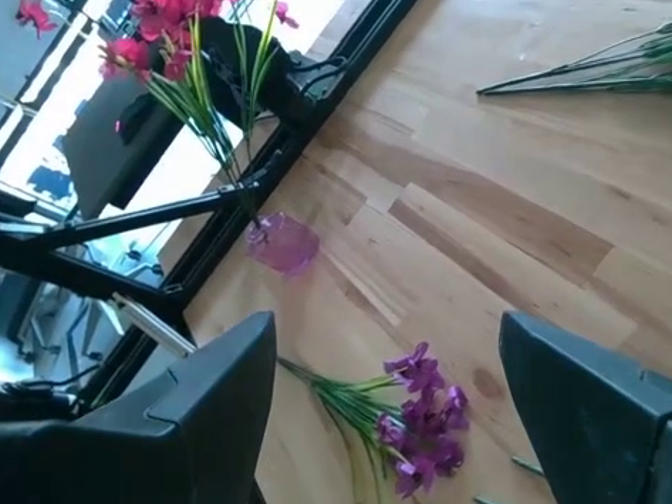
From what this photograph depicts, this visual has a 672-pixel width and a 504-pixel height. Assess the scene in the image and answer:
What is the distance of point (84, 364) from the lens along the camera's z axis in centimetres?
276.6

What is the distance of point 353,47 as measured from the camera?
70.7 centimetres

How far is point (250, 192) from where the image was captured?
69.6 cm

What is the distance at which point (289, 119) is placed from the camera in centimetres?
67.5

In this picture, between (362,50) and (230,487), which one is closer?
(230,487)

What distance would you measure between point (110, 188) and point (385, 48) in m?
0.658

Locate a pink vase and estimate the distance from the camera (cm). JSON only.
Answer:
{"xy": [279, 240], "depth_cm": 54.7}

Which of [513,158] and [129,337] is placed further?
[129,337]

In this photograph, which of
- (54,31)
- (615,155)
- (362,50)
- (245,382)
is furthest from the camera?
(54,31)

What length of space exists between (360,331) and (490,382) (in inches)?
6.06

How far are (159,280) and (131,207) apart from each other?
1.166ft

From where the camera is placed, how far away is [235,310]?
648 mm

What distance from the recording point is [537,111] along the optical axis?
45.7cm

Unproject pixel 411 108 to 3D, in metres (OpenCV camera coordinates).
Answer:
(0.096, -0.182, 0.580)

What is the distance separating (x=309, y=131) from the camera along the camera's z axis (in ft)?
2.262

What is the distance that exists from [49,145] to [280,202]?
280.2 centimetres

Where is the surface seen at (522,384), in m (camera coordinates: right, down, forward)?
(0.039, 0.027, 0.094)

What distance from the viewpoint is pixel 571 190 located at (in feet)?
1.311
